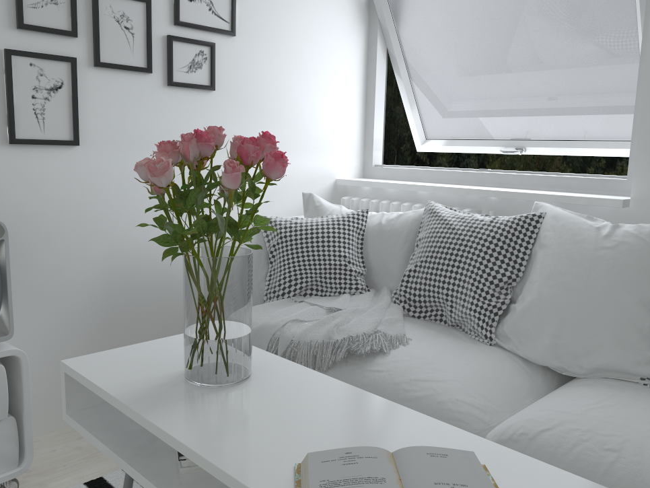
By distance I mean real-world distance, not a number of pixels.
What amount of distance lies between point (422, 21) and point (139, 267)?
1815mm

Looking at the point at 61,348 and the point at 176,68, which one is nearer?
the point at 61,348

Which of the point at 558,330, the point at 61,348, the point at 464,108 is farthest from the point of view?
the point at 464,108

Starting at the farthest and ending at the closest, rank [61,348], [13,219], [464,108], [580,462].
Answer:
[464,108] → [61,348] → [13,219] → [580,462]

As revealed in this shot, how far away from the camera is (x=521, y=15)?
2.63 meters

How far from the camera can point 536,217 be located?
208 cm

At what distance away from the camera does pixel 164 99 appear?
2379 mm

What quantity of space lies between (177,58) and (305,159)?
2.67 ft

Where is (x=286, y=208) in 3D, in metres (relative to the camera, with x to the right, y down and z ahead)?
(-0.19, -0.17, 2.91)

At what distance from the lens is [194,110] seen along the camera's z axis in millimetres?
2479

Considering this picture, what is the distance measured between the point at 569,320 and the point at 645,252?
0.29 meters

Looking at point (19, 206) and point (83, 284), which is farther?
point (83, 284)

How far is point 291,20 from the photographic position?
9.13ft

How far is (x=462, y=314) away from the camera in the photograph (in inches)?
80.2

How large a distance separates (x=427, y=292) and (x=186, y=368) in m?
1.05

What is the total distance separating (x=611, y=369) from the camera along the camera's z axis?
1685 millimetres

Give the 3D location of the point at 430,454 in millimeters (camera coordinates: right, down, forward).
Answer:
(183, 362, 1027)

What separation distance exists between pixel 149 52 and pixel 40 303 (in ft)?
3.35

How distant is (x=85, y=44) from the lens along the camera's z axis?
2132 millimetres

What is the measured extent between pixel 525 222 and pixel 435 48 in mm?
1319

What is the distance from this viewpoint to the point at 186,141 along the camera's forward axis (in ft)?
4.10

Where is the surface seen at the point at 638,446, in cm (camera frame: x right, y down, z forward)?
(69, 44, 131)

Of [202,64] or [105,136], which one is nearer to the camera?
[105,136]
